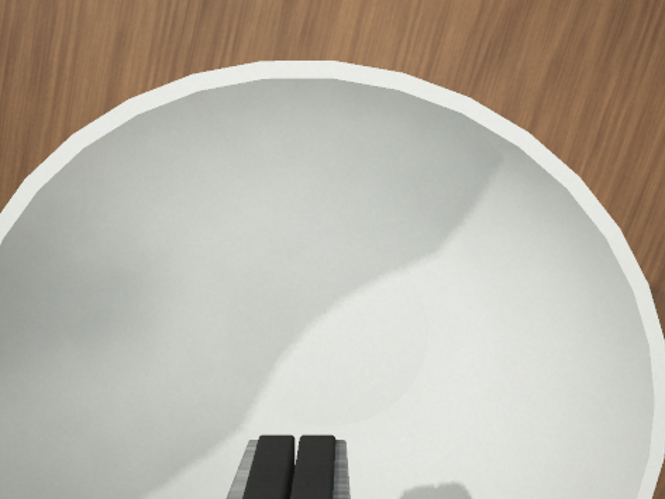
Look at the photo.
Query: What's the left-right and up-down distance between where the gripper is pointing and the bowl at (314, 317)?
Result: Right: 0 centimetres / up: 2 centimetres
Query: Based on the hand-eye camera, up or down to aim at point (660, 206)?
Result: Up
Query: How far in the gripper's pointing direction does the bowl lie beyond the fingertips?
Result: Roughly 4 centimetres
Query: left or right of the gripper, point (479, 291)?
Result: Right
